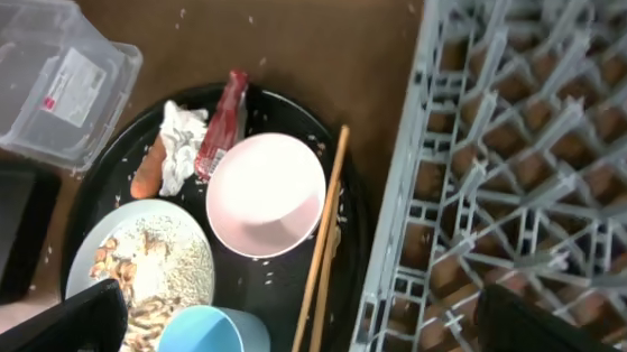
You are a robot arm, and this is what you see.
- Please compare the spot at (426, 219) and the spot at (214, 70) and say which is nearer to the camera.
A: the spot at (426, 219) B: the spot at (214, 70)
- A
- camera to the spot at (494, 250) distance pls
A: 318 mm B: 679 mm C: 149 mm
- A
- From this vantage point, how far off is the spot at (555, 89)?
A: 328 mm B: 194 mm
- A
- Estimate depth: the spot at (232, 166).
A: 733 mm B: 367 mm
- B
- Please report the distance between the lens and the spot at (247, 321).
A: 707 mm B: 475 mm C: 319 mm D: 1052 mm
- C
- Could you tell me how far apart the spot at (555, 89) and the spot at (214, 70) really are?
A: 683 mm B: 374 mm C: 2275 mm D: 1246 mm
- B
